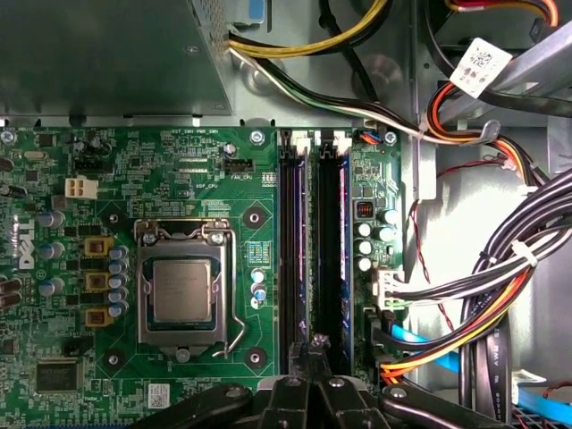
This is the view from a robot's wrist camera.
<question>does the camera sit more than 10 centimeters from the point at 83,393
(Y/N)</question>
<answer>Y.</answer>
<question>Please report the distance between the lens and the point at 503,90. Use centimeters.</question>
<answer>12.7 centimeters.</answer>
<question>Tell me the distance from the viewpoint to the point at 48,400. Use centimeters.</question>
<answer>18.5 centimeters.</answer>
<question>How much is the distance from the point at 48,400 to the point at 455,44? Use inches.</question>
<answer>11.6 inches.</answer>
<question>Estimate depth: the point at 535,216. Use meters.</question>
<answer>0.142 meters.</answer>
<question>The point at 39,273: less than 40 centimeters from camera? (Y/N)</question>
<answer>Y.</answer>
